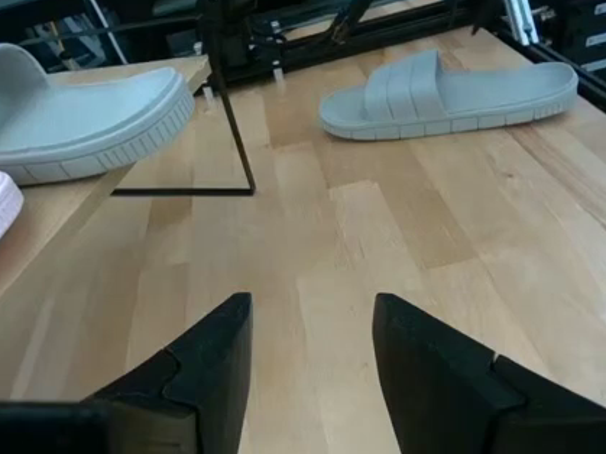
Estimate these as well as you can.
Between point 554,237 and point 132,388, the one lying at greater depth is point 554,237.
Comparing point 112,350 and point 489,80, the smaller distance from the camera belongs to point 112,350.
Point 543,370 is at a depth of 29.1 cm.
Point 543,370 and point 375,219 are 18.0 cm apart.
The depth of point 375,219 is 42.1 cm.
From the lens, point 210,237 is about 44.3 cm away.
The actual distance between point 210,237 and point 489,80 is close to 33.2 cm.
